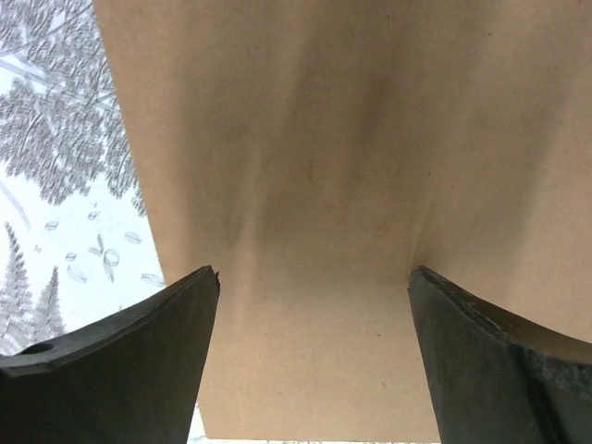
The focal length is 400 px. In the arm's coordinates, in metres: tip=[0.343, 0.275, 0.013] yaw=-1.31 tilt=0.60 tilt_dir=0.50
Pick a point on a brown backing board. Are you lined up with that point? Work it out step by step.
Brown backing board: pixel (459, 136)
Where the gripper would land, going straight down: (316, 266)
Error right in the image ≈ 0.050 m
Error up in the image ≈ 0.051 m
Image right, in the arm's axes = (cos(yaw), sin(yaw)) = (cos(-1.31), sin(-1.31)) = (0.258, -0.966)
Image up, in the arm's axes = (-sin(yaw), cos(yaw)) = (0.966, 0.258)
Move = error right * image right + error up * image up = 0.050 * (0.258, -0.966) + 0.051 * (0.966, 0.258) = (0.062, -0.035) m
Goal = tip + move = (0.343, 0.275) + (0.062, -0.035) = (0.405, 0.240) m
Distance to move = sqrt(0.062^2 + (-0.035)^2) = 0.071 m
Lined up (within 0.02 m)? 0.071 >= 0.02, so no
